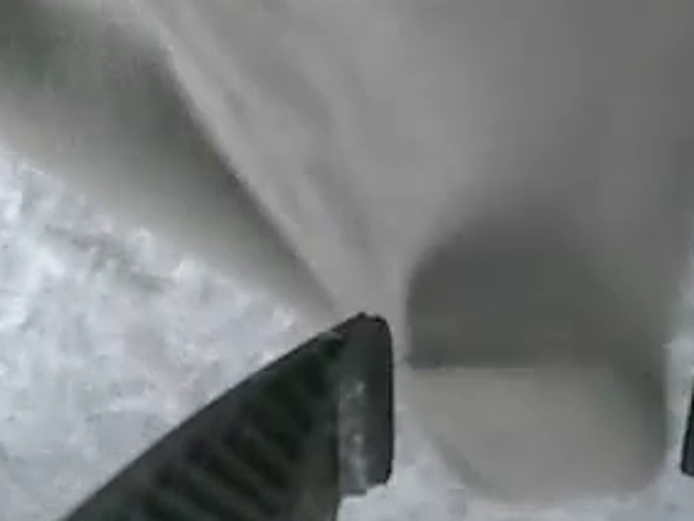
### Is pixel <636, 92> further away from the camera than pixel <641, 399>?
No

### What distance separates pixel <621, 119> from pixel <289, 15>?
4.7 centimetres

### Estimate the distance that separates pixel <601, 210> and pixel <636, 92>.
1.9 centimetres

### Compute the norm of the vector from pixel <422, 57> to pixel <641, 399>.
6.7 centimetres

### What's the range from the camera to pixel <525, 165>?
14.9 centimetres

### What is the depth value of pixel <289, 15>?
14.8 centimetres

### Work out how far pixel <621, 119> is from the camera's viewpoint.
14.5 centimetres

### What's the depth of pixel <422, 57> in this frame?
14.4 centimetres

